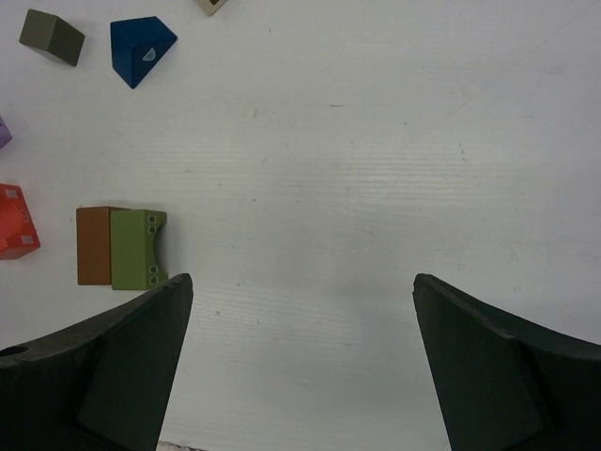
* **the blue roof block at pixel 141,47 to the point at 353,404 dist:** 0.31 m
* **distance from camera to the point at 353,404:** 0.27 m
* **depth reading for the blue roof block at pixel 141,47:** 0.28 m
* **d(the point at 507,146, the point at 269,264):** 0.19 m
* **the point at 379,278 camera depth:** 0.26 m
